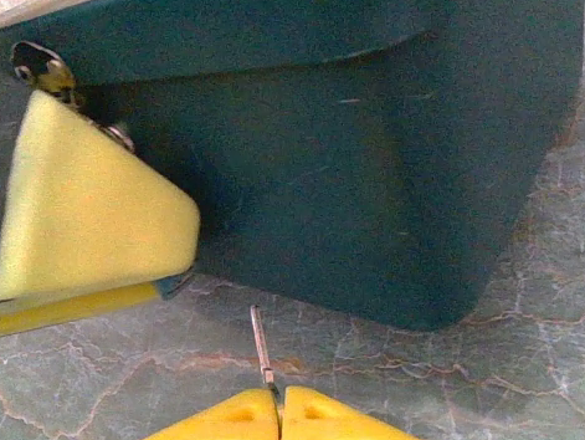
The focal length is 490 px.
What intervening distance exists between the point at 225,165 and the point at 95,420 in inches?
5.86

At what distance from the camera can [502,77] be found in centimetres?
9.0

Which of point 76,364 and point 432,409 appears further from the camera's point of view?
point 76,364

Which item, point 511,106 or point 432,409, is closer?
point 511,106

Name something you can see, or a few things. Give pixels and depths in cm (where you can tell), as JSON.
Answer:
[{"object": "teal box", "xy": [379, 160], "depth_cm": 7.7}, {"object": "key", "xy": [265, 354]}, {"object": "padlock", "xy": [39, 65], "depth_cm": 10.3}]

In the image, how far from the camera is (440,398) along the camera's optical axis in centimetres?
13.4

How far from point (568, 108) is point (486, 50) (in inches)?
3.80

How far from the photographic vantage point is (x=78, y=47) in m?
0.091

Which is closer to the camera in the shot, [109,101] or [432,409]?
[109,101]

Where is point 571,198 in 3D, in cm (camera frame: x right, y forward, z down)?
(8.2, 14.4, -0.6)

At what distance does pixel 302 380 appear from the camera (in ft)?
0.516

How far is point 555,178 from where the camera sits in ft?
0.489

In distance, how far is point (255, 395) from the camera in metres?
0.086

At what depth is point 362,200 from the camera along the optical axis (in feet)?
0.276

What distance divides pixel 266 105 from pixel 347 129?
15 mm

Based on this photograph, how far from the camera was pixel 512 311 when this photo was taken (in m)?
0.136

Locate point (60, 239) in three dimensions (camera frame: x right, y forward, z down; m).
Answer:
(-0.039, 0.080, 0.003)

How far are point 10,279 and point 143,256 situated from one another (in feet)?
0.079
